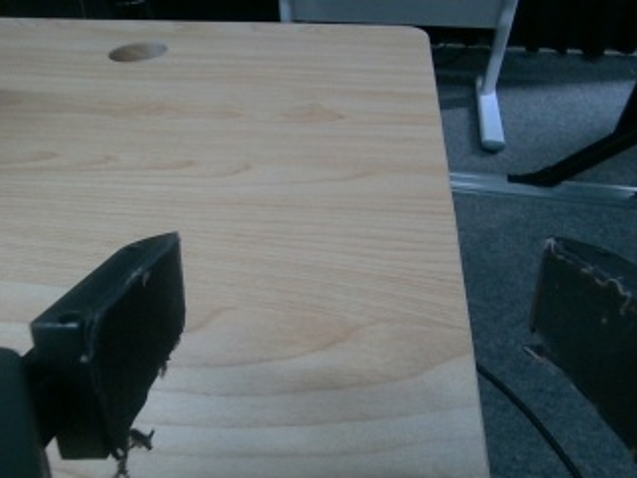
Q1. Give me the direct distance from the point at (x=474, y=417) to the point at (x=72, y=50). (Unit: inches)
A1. I'd say 15.7 in.

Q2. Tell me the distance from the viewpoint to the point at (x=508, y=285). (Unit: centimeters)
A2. About 90.9 cm from the camera.

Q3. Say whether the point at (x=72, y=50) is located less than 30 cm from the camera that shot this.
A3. No

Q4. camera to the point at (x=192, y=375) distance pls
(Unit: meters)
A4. The depth is 0.141 m.

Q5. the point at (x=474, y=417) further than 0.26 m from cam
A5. No

